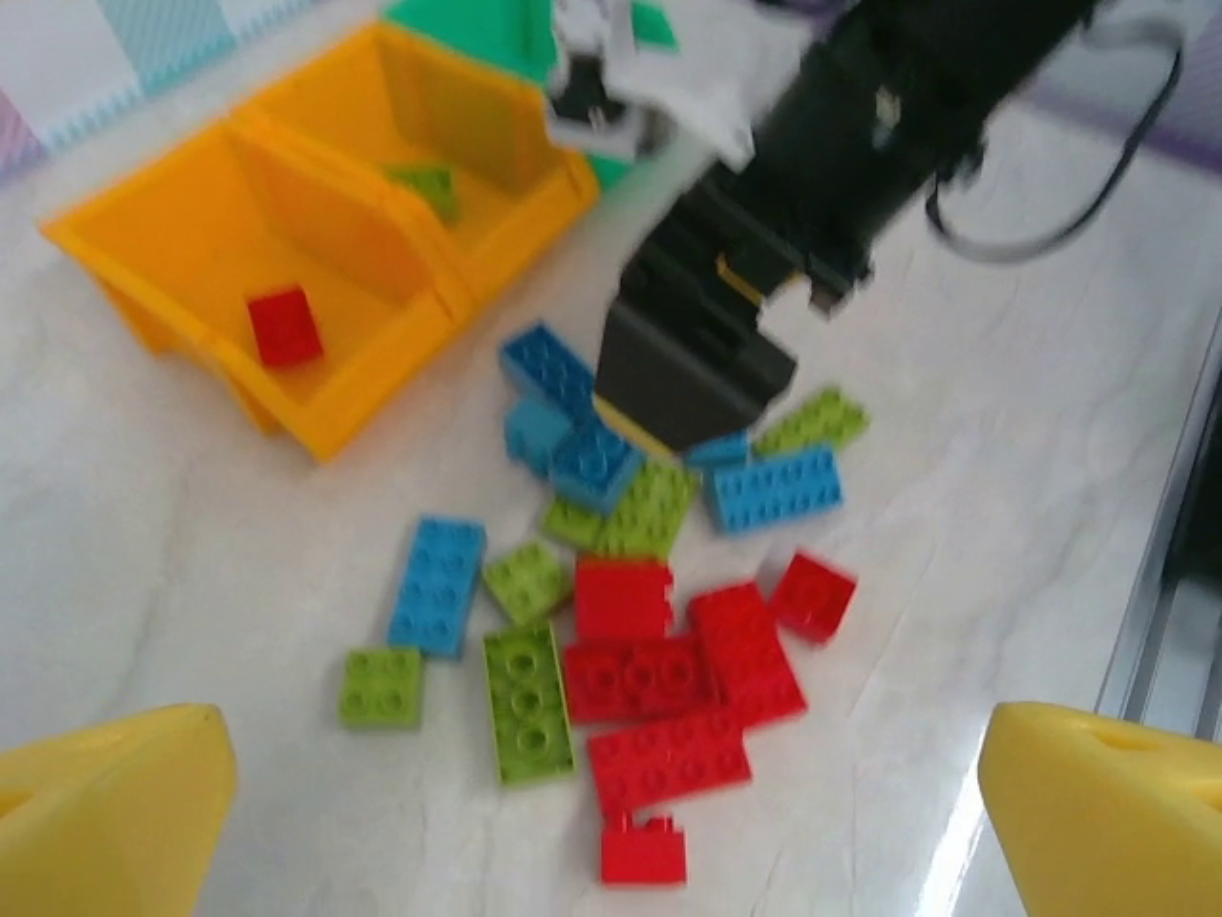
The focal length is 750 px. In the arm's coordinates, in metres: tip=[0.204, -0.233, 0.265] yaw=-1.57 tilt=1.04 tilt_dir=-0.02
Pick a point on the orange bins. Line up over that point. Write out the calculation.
Orange bins: at (327, 249)
Going straight down, the gripper lands at: (582, 891)
Gap right in the image ≈ -0.156 m
Gap up in the image ≈ 0.332 m
Image right, in the arm's axes = (cos(yaw), sin(yaw)) = (cos(-1.57), sin(-1.57)) = (0.001, -1.000)
Image up, in the arm's axes = (-sin(yaw), cos(yaw)) = (1.000, 0.001)
Move = gap right * image right + gap up * image up = -0.156 * (0.001, -1.000) + 0.332 * (1.000, 0.001) = (0.332, 0.156) m
New position = tip + move = (0.204, -0.233) + (0.332, 0.156) = (0.536, -0.077) m
Distance to move = sqrt(0.332^2 + 0.156^2) = 0.367 m
Lined up already (within 0.02 m)? 0.367 >= 0.02, so no
